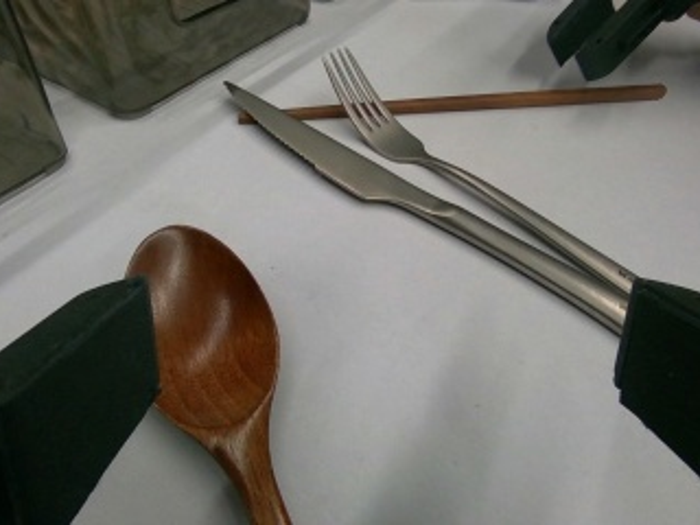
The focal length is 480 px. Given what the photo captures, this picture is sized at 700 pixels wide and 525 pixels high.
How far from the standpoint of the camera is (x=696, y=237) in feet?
0.681

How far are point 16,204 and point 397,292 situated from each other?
0.471ft

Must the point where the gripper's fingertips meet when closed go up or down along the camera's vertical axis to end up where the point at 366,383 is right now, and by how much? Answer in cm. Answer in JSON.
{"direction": "down", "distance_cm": 2.9}

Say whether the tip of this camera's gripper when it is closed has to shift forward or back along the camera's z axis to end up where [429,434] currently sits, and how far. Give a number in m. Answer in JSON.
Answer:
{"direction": "forward", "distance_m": 0.023}

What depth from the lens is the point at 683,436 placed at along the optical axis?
0.073 meters

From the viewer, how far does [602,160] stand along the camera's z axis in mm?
237

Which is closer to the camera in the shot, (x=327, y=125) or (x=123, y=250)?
(x=123, y=250)

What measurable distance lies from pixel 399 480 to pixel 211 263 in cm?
8.4

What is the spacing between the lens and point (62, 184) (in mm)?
182

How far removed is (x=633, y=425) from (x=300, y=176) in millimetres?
150

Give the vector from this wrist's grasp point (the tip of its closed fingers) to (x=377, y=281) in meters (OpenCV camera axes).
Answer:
(0.002, -0.001, 0.057)

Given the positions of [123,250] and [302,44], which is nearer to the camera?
[123,250]

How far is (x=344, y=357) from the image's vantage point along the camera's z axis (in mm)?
149

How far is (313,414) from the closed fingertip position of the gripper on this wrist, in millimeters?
46

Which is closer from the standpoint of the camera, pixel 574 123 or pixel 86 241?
pixel 86 241

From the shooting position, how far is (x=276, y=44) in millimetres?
273

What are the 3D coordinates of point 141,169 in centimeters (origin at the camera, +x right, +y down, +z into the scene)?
(-8.6, -3.8, 19.3)

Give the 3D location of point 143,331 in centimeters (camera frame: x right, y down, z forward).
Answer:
(-3.4, 1.1, 7.7)

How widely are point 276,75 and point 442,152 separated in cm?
10.0

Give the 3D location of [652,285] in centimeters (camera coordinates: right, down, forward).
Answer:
(5.1, 0.4, 8.1)

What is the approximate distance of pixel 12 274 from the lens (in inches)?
6.04

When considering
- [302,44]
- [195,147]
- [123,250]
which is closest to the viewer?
[123,250]

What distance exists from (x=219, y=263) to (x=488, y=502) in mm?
103

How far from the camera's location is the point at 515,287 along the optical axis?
0.176m

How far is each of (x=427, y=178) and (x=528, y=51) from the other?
0.162 meters

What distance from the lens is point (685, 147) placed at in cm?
25.4

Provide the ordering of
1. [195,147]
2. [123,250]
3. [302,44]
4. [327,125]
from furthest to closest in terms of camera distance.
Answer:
[302,44] → [327,125] → [195,147] → [123,250]
